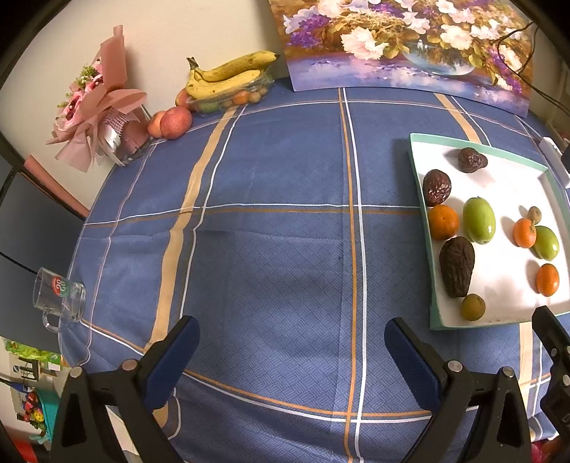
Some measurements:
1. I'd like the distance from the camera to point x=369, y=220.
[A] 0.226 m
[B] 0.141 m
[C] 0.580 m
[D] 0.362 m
A
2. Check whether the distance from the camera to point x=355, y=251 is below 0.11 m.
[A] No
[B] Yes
A
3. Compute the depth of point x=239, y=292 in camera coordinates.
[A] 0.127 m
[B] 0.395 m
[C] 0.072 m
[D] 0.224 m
D
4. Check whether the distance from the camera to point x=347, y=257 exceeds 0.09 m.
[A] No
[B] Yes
B
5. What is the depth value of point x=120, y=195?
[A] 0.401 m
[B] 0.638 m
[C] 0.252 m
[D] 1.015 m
A
